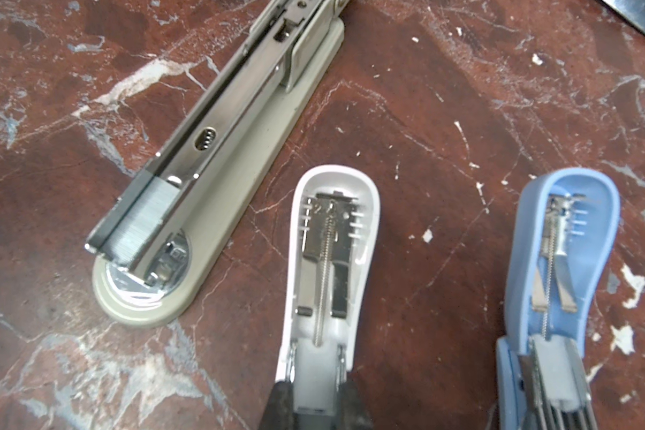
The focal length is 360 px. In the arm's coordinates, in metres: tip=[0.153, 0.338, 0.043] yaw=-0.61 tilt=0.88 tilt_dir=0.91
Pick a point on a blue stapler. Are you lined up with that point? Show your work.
Blue stapler: at (554, 269)
Going straight down, the gripper lands at: (301, 393)
Error right in the image ≈ 0.087 m
Error up in the image ≈ 0.035 m
Image right, in the arm's axes = (cos(yaw), sin(yaw)) = (cos(-0.61), sin(-0.61)) = (0.820, -0.573)
Image up, in the arm's axes = (-sin(yaw), cos(yaw)) = (0.573, 0.820)
Move = error right × image right + error up × image up = 0.087 × (0.820, -0.573) + 0.035 × (0.573, 0.820) = (0.091, -0.021) m
Target = tip + move = (0.153, 0.338) + (0.091, -0.021) = (0.244, 0.317) m
Length of the move = √(0.091² + (-0.021)²) = 0.093 m
Lined up (within 0.02 m)? 0.093 ≥ 0.02, so no
